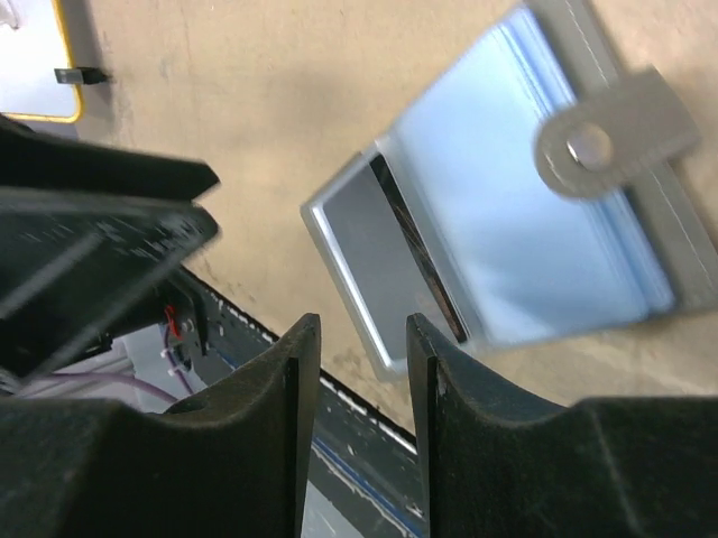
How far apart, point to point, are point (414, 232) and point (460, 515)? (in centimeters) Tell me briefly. I get 12.4 cm.
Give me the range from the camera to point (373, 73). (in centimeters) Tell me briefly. 18.5 cm, roughly.
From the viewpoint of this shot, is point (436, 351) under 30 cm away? yes
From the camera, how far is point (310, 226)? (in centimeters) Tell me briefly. Close to 23.8 cm.
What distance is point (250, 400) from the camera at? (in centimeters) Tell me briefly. It's about 7.6 cm away.
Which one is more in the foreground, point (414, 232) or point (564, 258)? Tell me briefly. It's point (564, 258).
